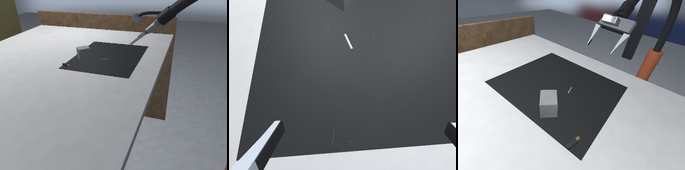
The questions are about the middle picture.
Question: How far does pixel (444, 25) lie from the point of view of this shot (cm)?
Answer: 28.7 centimetres

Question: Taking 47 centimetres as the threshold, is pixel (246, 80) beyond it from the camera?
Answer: No

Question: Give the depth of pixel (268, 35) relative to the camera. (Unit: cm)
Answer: 28.4 centimetres

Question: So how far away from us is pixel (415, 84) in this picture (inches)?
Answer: 9.4 inches

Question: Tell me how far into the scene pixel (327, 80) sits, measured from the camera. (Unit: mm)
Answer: 244 millimetres

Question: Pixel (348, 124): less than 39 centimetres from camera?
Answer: Yes

